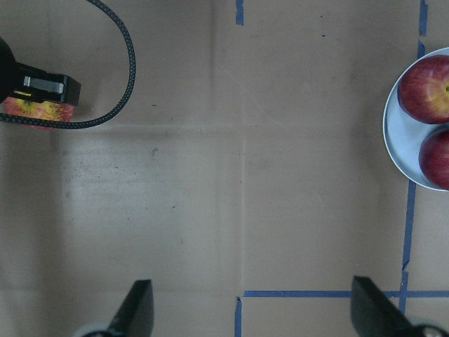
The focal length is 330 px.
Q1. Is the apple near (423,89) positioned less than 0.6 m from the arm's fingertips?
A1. Yep

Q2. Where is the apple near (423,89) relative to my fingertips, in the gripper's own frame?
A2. Right: 0.204 m, up: 0.125 m and forward: 0.214 m

